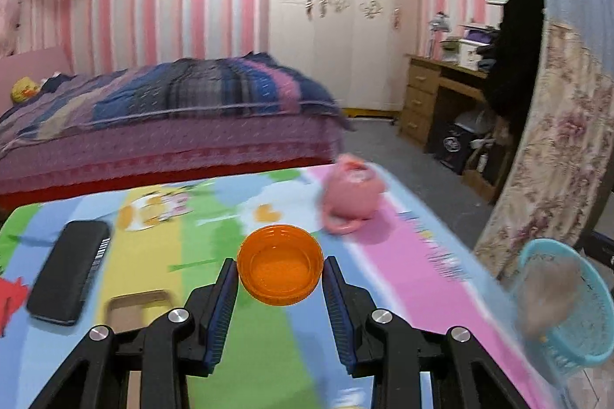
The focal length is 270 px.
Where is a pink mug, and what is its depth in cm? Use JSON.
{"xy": [351, 194], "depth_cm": 31.5}
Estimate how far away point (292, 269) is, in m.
0.120
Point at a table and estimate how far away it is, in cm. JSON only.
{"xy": [270, 359], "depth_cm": 19.3}
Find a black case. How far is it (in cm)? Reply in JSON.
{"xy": [69, 271], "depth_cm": 22.8}
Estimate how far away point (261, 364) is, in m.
0.189
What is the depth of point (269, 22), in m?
1.926
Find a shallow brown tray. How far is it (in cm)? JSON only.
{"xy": [134, 311], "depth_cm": 21.7}
